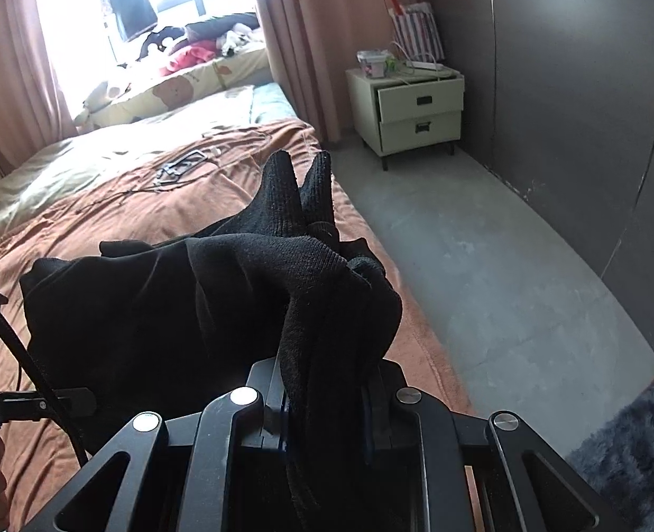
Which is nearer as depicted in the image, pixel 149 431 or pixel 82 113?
pixel 149 431

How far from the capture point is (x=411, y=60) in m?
1.443

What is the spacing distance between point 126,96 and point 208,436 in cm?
195.2

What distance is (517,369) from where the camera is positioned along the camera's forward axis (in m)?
0.776

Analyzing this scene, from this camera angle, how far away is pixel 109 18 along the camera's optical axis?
129.1cm

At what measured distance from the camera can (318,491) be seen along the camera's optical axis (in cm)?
8.7

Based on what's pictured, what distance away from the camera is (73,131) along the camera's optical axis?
135.7 cm

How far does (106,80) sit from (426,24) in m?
1.742

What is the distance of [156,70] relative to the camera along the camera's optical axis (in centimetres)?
151.8

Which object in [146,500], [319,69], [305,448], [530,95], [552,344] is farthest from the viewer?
[319,69]

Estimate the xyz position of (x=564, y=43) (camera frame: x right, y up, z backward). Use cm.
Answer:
(81.5, 75.2, -76.0)

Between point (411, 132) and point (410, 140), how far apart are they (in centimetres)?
3.9

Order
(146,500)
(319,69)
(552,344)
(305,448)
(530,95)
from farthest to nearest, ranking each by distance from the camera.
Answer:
(319,69)
(530,95)
(552,344)
(305,448)
(146,500)

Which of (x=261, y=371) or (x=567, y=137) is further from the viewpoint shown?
(x=567, y=137)

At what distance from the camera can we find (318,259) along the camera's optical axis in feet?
0.318

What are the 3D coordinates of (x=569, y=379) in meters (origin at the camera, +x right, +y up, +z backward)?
(0.651, -0.309, -0.710)

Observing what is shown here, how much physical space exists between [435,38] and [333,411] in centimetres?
182.7

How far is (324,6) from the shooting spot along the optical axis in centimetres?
129.5

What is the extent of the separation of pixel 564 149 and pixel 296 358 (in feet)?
4.397

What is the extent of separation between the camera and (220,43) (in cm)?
156.0

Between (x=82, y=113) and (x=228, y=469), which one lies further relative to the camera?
(x=82, y=113)

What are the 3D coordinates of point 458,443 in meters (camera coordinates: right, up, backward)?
(0.031, -0.042, -0.069)

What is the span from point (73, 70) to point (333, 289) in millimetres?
1934
